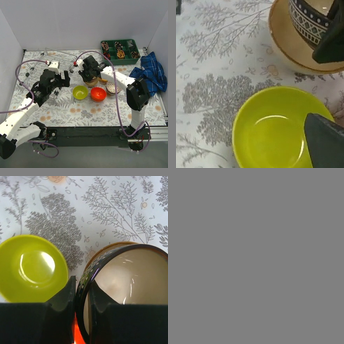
Compute the depth of point 297,143 in camera coordinates.
[A] 262 millimetres [B] 527 millimetres [C] 185 millimetres [D] 372 millimetres
Answer: D
From point 297,159, how far is the lime bowl seen at 277,139?
[A] 84 millimetres [B] 31 millimetres [C] 139 millimetres [D] 51 millimetres
Answer: B
What depth would a depth sensor at the camera report for the lime bowl seen at 277,139?
[A] 367 millimetres [B] 226 millimetres [C] 139 millimetres [D] 85 millimetres
Answer: A
What depth would a depth sensor at the camera report for point 303,149?
[A] 261 millimetres [B] 371 millimetres
Answer: B
From this vantage point, how far off is point 184,13?
[A] 139 millimetres [B] 237 millimetres [C] 402 millimetres [D] 82 millimetres
Answer: C
how far away is point 179,54 from the camera in this shot
[A] 383 millimetres [B] 202 millimetres
Answer: A
Depth of point 306,151 from the viewer?
[A] 1434 millimetres [B] 370 millimetres [C] 188 millimetres [D] 728 millimetres
Answer: B
